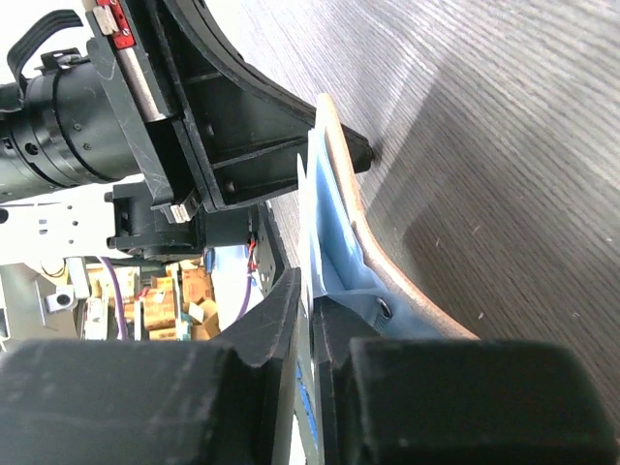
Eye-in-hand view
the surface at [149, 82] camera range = 150 millimeters
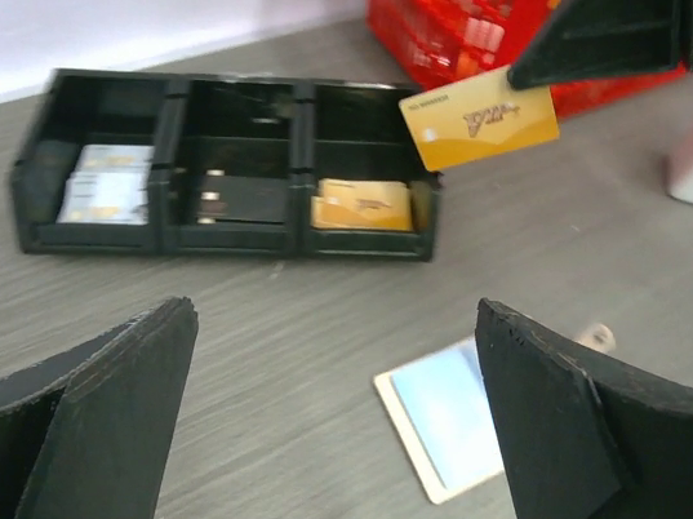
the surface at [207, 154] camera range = 530 millimeters
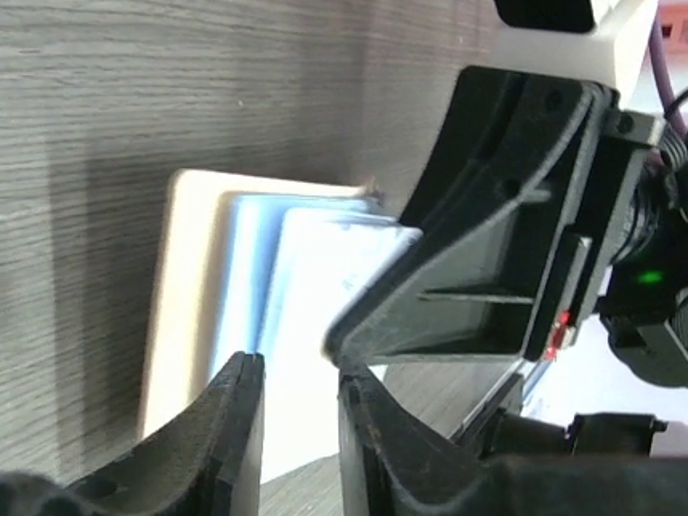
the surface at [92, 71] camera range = 168 millimeters
